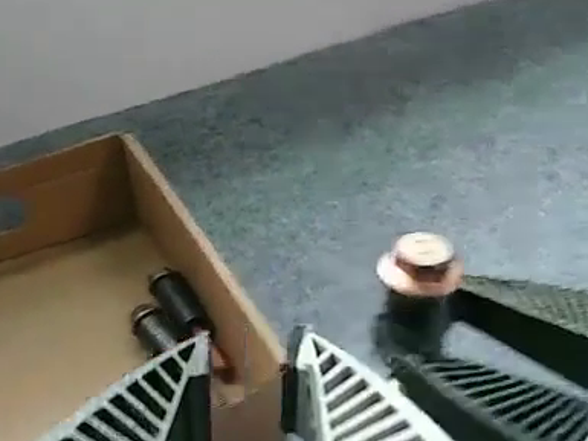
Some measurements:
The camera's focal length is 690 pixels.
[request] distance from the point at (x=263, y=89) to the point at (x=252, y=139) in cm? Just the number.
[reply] 6.5
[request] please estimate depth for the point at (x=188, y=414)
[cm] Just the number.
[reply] 11.2
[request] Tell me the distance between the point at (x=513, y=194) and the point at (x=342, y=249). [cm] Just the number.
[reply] 13.1
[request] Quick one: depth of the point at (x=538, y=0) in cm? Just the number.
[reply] 67.4
